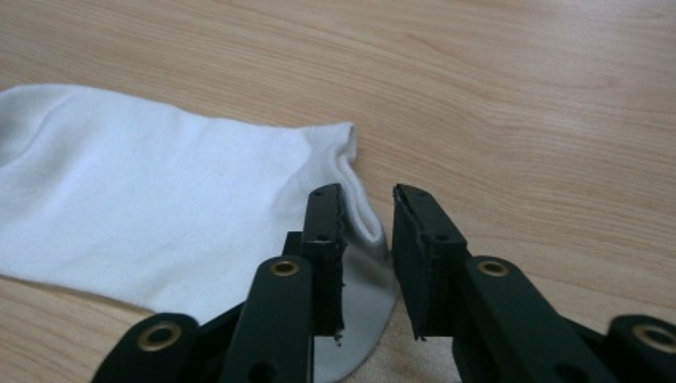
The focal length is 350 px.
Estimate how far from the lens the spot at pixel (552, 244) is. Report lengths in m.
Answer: 0.117 m
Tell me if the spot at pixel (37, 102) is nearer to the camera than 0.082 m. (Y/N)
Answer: N
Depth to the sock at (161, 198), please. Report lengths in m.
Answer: 0.112 m
